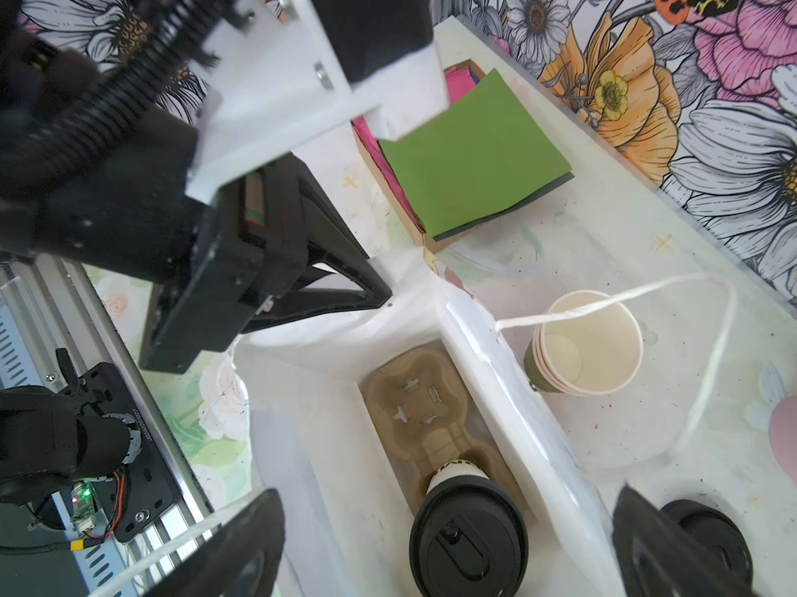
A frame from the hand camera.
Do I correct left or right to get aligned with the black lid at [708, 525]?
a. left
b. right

b.

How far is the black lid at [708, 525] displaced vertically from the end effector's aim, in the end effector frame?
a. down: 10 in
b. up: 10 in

a.

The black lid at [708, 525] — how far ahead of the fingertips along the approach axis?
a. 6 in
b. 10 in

a.

